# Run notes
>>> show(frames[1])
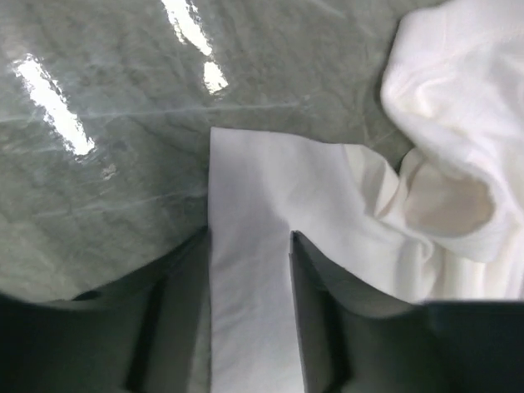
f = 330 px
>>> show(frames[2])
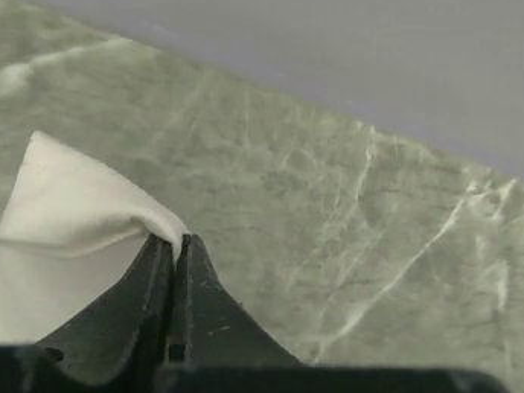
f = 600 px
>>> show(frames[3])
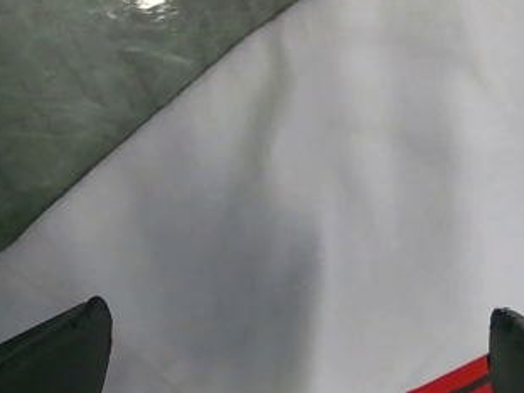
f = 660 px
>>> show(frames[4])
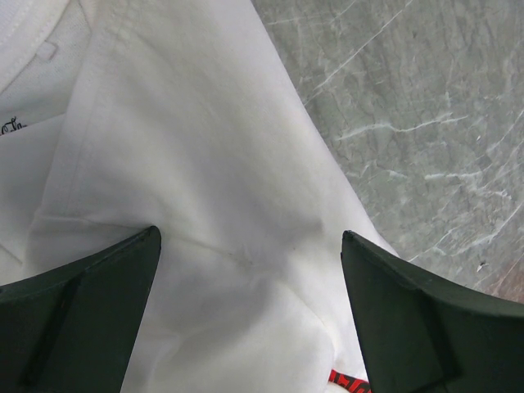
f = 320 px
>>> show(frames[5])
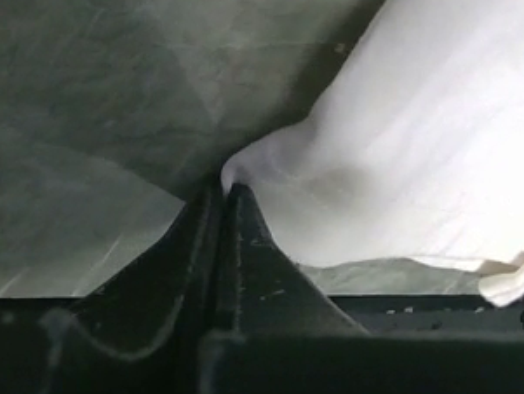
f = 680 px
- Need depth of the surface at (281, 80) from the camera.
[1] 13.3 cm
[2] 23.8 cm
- [1]
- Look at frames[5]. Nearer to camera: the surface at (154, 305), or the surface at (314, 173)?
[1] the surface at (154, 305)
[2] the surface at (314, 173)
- [1]
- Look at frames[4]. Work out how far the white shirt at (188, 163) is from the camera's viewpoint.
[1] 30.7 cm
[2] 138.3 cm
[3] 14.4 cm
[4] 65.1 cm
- [3]
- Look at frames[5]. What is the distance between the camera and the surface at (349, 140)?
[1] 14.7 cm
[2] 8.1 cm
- [1]
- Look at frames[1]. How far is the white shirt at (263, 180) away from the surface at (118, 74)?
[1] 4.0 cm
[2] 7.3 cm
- [2]
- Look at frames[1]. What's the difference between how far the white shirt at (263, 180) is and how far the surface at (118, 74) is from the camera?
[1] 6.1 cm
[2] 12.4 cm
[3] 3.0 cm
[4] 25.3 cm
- [3]
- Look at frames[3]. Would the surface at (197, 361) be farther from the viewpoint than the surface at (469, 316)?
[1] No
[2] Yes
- [1]
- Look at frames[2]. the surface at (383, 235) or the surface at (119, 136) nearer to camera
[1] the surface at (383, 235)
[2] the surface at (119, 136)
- [2]
